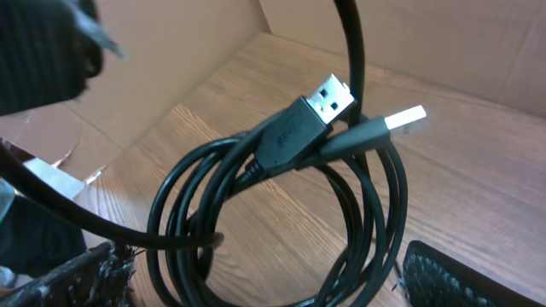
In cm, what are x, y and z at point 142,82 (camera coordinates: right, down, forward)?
(-38.1, -20.7, 81.6)

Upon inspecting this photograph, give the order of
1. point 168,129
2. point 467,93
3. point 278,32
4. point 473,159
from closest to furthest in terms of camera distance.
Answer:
point 473,159 → point 467,93 → point 168,129 → point 278,32

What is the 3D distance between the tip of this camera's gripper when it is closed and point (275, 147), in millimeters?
37

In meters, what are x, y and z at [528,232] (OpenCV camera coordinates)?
(0.361, 0.112, 0.385)

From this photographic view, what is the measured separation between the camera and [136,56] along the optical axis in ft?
2.542

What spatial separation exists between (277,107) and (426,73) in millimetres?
344

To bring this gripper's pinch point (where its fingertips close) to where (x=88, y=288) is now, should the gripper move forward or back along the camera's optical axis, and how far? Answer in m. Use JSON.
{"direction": "back", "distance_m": 0.023}

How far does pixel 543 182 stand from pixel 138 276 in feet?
2.425

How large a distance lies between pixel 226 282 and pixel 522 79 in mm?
611

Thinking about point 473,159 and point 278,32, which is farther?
point 278,32

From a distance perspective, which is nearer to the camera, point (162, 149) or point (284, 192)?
point (284, 192)

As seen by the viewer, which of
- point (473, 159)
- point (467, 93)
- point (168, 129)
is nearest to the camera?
point (473, 159)

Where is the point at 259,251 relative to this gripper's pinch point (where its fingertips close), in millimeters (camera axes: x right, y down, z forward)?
(-20, 150, 418)

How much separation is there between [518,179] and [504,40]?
0.218 m

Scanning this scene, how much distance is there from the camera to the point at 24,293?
6.0cm

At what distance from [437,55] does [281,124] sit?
0.568m

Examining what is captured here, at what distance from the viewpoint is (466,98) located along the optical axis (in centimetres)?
53.6

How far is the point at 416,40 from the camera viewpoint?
543 millimetres

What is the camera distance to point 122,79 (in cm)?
77.9

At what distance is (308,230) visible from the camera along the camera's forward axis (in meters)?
0.501

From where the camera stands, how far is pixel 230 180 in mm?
108

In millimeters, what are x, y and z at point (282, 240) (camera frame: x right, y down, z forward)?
(22, 162, 509)

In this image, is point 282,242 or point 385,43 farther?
point 385,43

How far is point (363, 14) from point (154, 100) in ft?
2.099

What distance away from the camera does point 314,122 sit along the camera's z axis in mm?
91

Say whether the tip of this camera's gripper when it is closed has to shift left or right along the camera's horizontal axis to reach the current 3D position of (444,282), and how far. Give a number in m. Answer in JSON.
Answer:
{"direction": "right", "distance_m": 0.047}

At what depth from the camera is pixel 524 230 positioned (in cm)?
38.7
